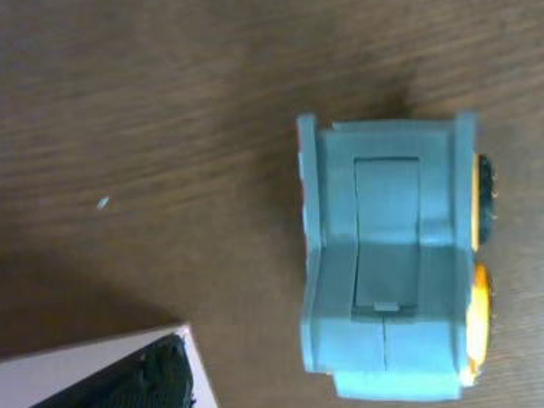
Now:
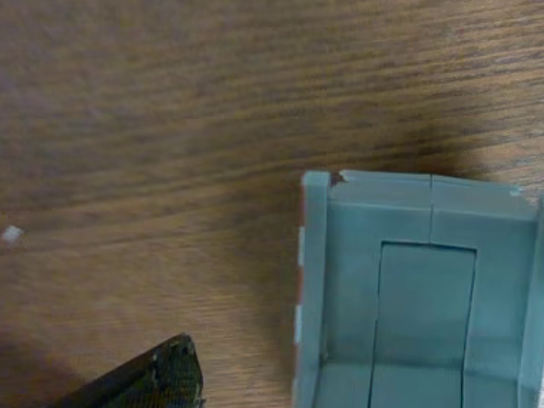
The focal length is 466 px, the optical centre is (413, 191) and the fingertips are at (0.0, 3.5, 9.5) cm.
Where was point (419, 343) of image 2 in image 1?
[388, 227]
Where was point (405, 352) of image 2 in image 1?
[379, 235]
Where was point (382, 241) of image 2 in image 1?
[355, 157]
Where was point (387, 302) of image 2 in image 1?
[363, 201]
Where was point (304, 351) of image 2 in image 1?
[310, 240]
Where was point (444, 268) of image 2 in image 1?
[398, 173]
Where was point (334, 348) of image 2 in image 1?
[330, 237]
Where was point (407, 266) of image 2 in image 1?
[373, 175]
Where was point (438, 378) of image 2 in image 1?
[403, 251]
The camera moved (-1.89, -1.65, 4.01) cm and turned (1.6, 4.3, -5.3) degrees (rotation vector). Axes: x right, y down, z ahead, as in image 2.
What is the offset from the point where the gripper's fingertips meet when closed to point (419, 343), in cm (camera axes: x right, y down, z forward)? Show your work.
Same point in image 1: (388, 227)
Lens distortion: small
Without the rotation = (388, 227) rotated by (-1.6, -4.3, 5.3) degrees = (349, 236)
Shift in y = 236 - 343 = -107 px
Pixels from centre = 236 - 191 = 45 px
Depth = (focal length * move down - pixels from centre * move ahead) / shift = (466 * (-1.65) - 45 * 4.01) / (-107) = (-768.9 - 180.45) / (-107) = -949.35 / (-107) = 8.9 cm
Right of the camera = (x - centre x) * depth / focal length = (419 - 413) * 8.9 / 466 = 0.1 cm
Down from the camera = (y - centre y) * depth / focal length = (343 - 191) * 8.9 / 466 = 2.9 cm
From the fingertips = (right, down, depth) - fingertips = (0.1, 2.9, 8.9) - (0.0, 3.5, 9.5) = (0.1, -0.6, -0.6) cm
Between the fingers? yes
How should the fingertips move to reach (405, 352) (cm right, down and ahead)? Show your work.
Same point in image 1: (379, 235)
Lens distortion: small
Without the rotation = (379, 235) rotated by (-1.6, -4.3, 5.3) degrees = (339, 244)
Shift in y = 244 - 352 = -108 px
Pixels from centre = 244 - 191 = 53 px
Depth = (focal length * move down - pixels from centre * move ahead) / shift = (466 * (-1.65) - 53 * 4.01) / (-108) = (-768.9 - 212.53) / (-108) = -981.43 / (-108) = 9.1 cm
Right of the camera = (x - centre x) * depth / focal length = (405 - 413) * 9.1 / 466 = -0.2 cm
Down from the camera = (y - centre y) * depth / focal length = (352 - 191) * 9.1 / 466 = 3.1 cm
From the fingertips = (right, down, depth) - fingertips = (-0.2, 3.1, 9.1) - (0.0, 3.5, 9.5) = (-0.2, -0.4, -0.4) cm
Between the fingers? yes
